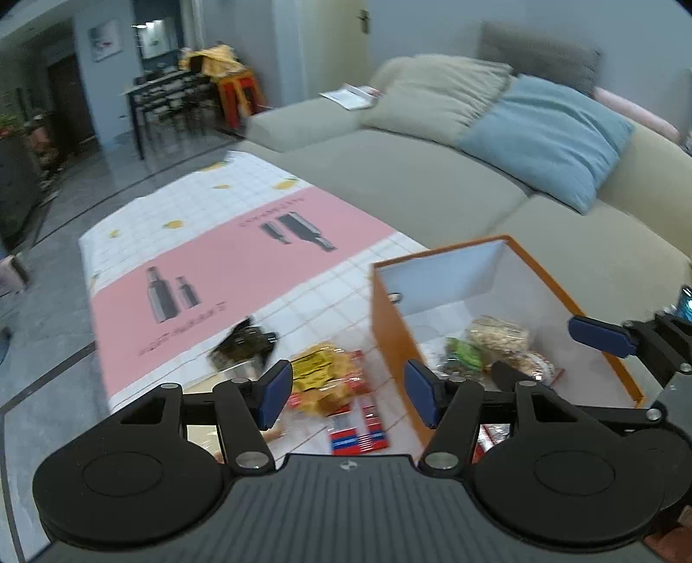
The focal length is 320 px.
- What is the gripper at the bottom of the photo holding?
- Nothing.
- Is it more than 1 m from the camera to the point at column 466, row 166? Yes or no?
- No
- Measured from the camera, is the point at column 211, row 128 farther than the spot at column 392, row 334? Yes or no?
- Yes
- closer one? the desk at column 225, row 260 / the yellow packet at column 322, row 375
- The yellow packet
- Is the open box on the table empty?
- No, there are several packets inside it.
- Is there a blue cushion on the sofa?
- Yes, a blue cushion is on the sofa.
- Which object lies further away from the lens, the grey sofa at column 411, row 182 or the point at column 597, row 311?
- The grey sofa at column 411, row 182
